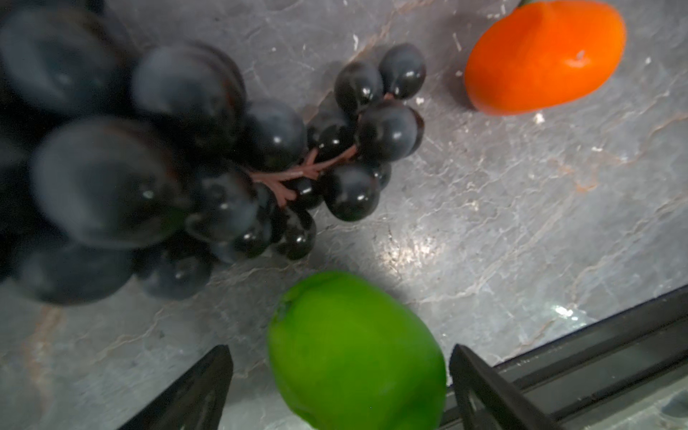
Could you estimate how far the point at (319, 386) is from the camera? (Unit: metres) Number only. 0.063
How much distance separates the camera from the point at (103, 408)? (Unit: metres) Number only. 0.095
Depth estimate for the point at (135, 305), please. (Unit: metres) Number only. 0.093
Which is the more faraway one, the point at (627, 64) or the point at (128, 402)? point at (627, 64)
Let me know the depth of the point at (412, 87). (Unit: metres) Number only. 0.089
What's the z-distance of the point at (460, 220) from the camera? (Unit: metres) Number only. 0.115
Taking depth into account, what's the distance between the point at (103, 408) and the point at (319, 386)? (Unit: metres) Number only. 0.099
